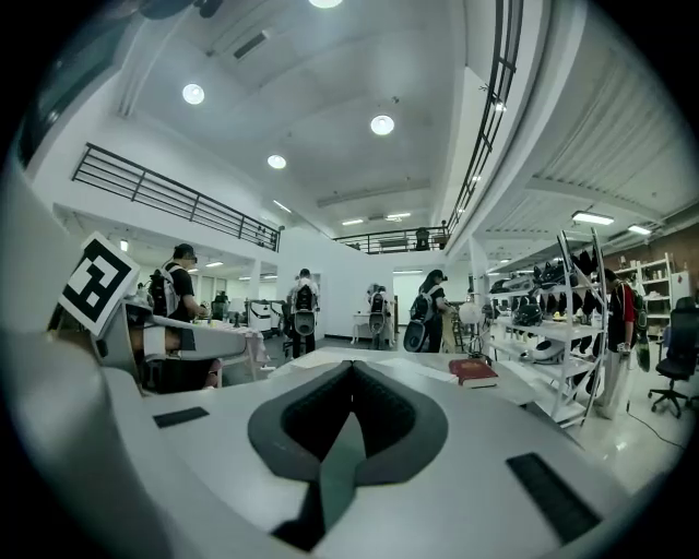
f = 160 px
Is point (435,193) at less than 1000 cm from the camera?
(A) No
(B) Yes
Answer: (B) Yes
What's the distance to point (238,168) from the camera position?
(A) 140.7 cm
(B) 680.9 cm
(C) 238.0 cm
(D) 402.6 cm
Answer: (D) 402.6 cm
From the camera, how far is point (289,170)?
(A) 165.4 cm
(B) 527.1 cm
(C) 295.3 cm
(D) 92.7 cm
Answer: (B) 527.1 cm
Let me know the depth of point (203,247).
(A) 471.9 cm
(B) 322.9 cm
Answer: (B) 322.9 cm
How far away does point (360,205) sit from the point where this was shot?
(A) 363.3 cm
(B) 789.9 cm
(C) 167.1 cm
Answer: (B) 789.9 cm
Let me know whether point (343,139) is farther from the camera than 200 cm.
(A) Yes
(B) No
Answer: (A) Yes
